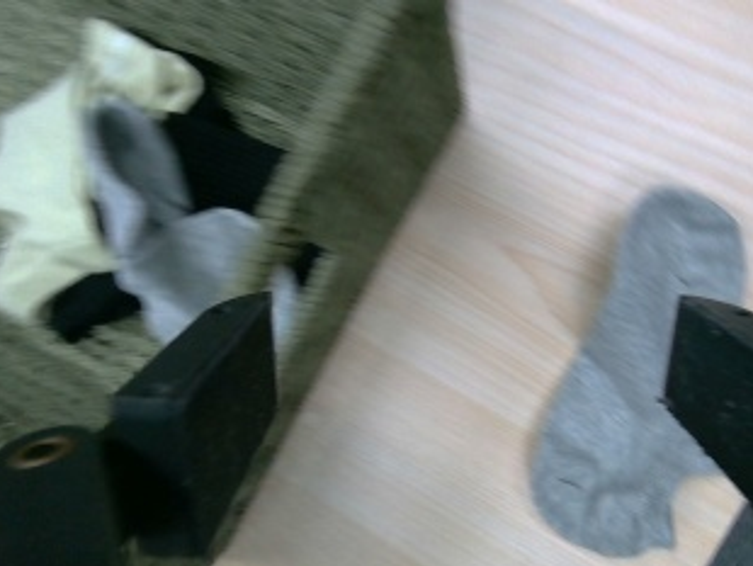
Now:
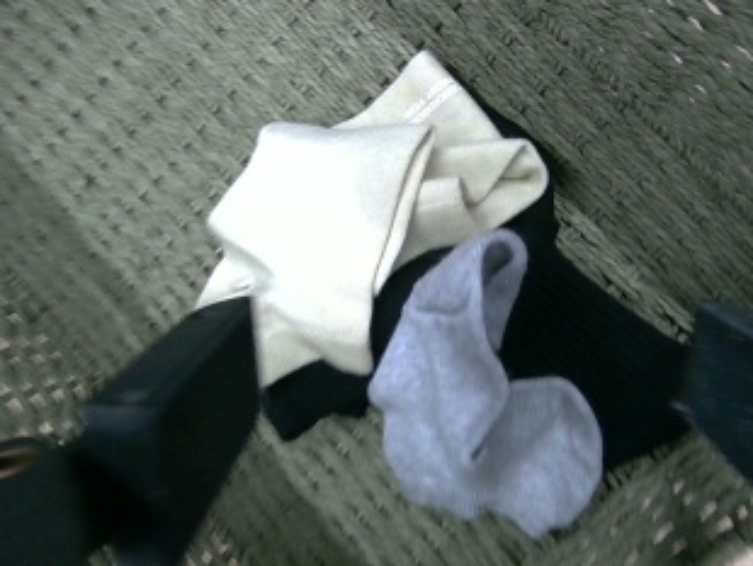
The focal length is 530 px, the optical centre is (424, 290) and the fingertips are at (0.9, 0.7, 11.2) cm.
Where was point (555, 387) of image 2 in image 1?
[222, 215]
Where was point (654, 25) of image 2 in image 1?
out of view
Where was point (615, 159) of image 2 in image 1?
[272, 54]
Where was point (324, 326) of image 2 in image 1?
[66, 239]
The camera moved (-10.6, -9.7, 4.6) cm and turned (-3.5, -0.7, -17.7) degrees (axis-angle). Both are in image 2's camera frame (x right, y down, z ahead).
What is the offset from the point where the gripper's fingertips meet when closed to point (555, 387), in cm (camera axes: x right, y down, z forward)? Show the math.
Match in image 1: (222, 215)
Lens distortion: small
Without the rotation = (222, 215) rotated by (3.5, 0.7, 17.7) degrees = (264, 125)
Parallax in x = 264 - 555 = -291 px
Pixels from centre = 264 - 424 = -160 px
Depth = (focal length × move right - pixels from centre × move ahead) / parallax = (530 × (-10.6) - (-160) × 4.6) / (-291) = (-5618 - (-736)) / (-291) = -4882 / (-291) = 16.8 cm
Right of the camera = (x - centre x) × depth / focal length = (555 - 424) × 16.8 / 530 = 4.2 cm
Down from the camera = (y - centre y) × depth / focal length = (387 - 290) × 16.8 / 530 = 3.1 cm
From the fingertips = (right, down, depth) - fingertips = (4.2, 3.1, 16.8) - (0.9, 0.7, 11.2) = (3.3, 2.4, 5.6) cm
Is that point where the fingertips would close? no
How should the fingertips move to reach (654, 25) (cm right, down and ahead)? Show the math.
Match in image 1: out of view, so can't triangulate
Estimated depth ≈ 15.8 cm
Right of the camera = (x - centre x) × depth / focal length = (654 - 424) × 15.8 / 530 = 6.9 cm
Down from the camera = (y - centre y) × depth / focal length = (25 - 290) × 15.8 / 530 = -7.9 cm
From the fingertips = (right, down, depth) - fingertips = (6.9, -7.9, 15.8) - (0.9, 0.7, 11.2) = (6.0, -8.6, 4.6) cm
Is that point where the fingertips would close? no
